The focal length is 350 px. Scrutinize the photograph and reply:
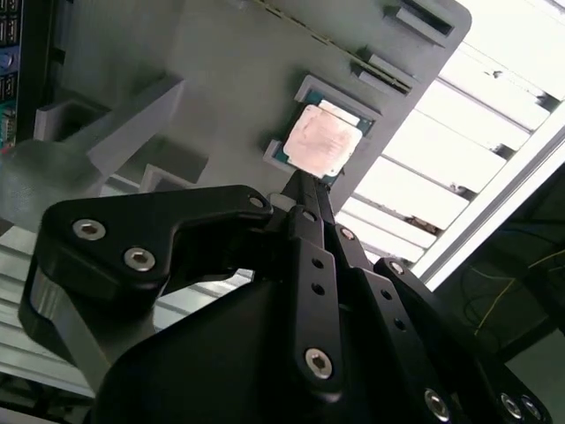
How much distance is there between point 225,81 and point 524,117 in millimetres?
207

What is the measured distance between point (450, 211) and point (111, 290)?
0.894 ft

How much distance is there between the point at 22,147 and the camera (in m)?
0.115

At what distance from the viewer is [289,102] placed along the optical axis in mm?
234

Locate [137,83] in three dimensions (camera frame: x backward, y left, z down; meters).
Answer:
(-0.232, 0.096, -0.084)

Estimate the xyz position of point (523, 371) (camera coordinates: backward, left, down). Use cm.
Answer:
(-150.3, -105.6, 70.5)

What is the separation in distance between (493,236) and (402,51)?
4.048ft

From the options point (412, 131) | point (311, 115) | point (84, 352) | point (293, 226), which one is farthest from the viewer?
point (412, 131)

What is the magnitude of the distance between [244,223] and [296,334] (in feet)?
0.155

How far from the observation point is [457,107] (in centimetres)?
23.8

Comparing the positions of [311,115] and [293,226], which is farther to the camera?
[311,115]

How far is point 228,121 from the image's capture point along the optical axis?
243 millimetres

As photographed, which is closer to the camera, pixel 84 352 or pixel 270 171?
pixel 84 352

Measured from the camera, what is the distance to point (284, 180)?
26.5 cm

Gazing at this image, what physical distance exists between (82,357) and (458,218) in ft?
0.933

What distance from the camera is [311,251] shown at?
10.0cm

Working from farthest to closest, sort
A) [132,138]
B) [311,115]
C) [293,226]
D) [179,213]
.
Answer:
1. [311,115]
2. [132,138]
3. [293,226]
4. [179,213]

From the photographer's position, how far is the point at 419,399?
6.4 centimetres

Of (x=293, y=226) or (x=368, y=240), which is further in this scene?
(x=368, y=240)

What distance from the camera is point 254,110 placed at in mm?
238

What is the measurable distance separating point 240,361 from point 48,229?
0.046 meters

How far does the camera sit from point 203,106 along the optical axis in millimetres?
238

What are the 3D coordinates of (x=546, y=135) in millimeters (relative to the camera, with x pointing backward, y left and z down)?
(-243, -186, -52)
